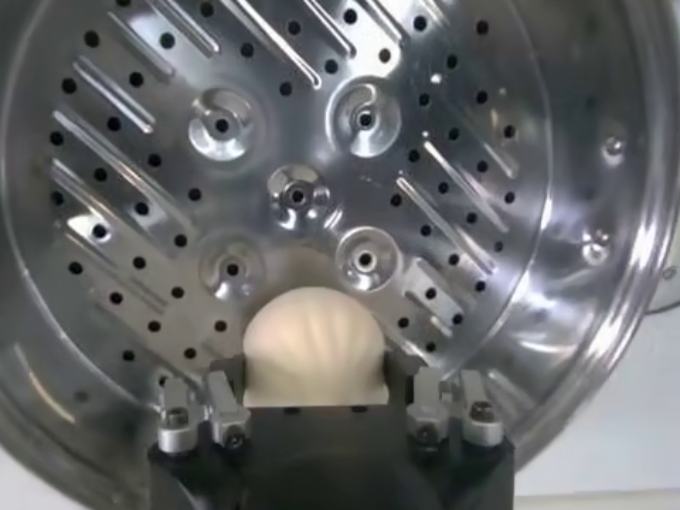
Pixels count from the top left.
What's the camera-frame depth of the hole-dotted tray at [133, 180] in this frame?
Around 223mm.
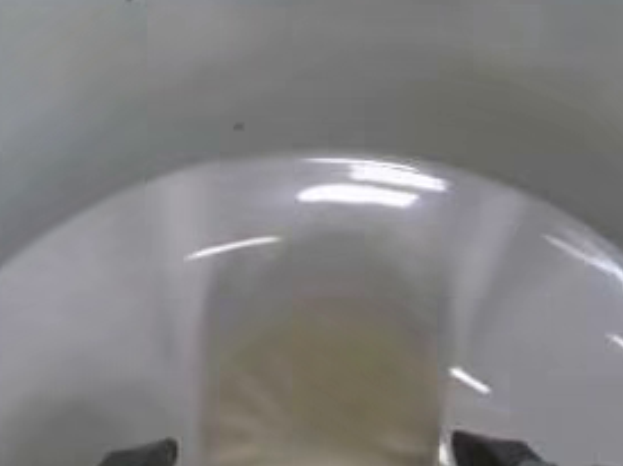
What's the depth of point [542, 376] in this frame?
Around 254mm.
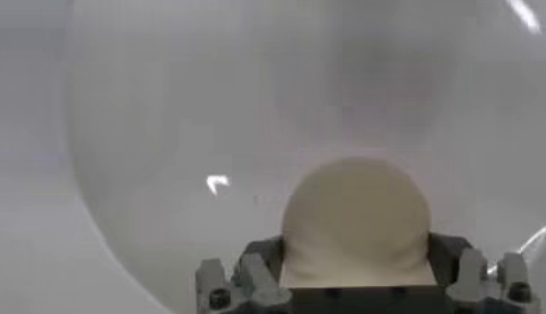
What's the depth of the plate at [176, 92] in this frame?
Around 292mm.
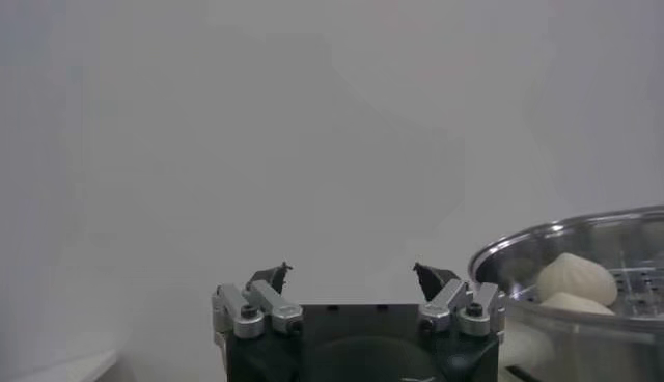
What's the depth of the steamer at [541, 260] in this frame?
Around 420mm.
